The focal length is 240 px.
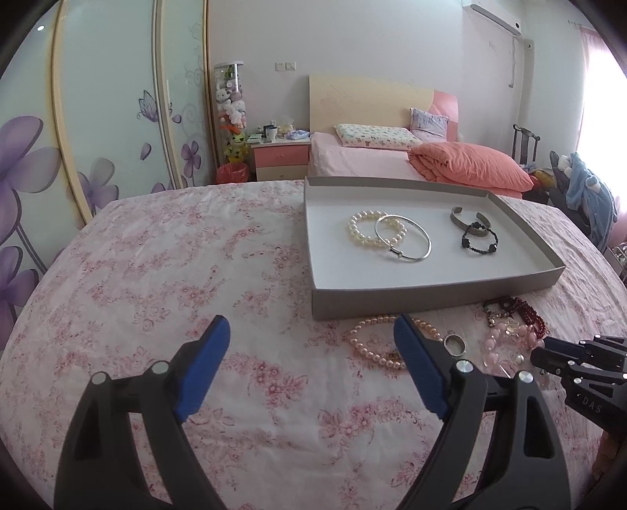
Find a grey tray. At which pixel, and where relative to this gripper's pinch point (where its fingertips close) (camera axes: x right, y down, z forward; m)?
[431, 292], offset (0.091, -0.007, 0.036)

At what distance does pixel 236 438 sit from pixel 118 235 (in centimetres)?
32.7

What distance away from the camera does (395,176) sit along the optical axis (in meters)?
1.237

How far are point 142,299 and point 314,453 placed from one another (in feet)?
0.657

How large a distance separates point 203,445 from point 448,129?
103.85 inches

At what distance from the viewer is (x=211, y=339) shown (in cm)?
9.0

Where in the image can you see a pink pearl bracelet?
[372,345]

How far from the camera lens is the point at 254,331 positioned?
0.567ft

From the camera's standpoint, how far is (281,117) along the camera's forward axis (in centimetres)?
188.7

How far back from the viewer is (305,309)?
19.0 cm

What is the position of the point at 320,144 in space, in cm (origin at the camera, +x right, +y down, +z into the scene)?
(5.6, -83.3, 166.2)

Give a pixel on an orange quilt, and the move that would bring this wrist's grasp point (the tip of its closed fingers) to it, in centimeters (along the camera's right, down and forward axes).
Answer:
(470, 167), offset (80.7, -48.7, 84.5)

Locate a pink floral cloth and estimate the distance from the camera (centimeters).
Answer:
(157, 275), 21.5 centimeters

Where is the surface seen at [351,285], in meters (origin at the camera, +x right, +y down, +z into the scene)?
(0.034, 0.026, 0.210)

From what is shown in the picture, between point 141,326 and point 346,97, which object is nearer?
point 141,326

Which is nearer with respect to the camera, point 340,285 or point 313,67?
point 340,285

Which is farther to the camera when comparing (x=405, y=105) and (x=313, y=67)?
(x=405, y=105)

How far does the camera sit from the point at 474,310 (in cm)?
18.5

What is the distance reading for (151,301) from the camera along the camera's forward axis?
7.42 inches

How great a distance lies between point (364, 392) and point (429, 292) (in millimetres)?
88

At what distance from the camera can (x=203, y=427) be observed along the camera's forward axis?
4.37 inches
